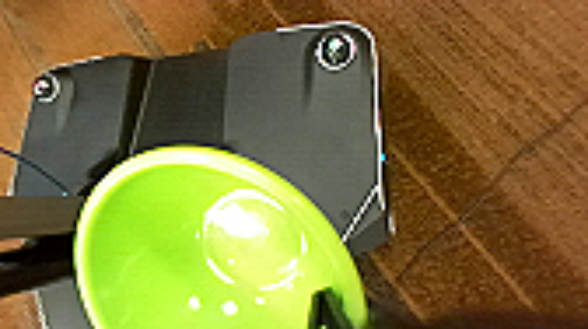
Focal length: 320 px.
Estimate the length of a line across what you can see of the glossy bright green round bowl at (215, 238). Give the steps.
Real size: about 10.9 cm
Edge pixels: (78, 238), (337, 238)
Size in pixels = 337 - 78 = 259 px
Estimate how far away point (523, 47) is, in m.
0.652
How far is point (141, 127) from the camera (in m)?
0.558
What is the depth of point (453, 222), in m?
0.651
